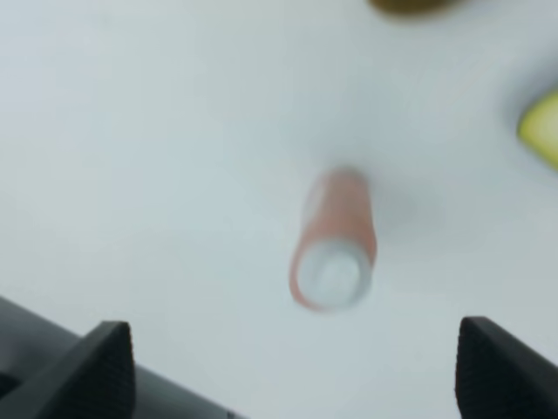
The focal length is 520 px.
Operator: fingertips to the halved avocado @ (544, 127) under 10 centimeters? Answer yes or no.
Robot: no
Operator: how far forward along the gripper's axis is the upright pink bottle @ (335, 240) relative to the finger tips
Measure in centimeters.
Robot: approximately 7.6 centimeters
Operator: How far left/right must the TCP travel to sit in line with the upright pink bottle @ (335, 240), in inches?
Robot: right by 0.7 inches
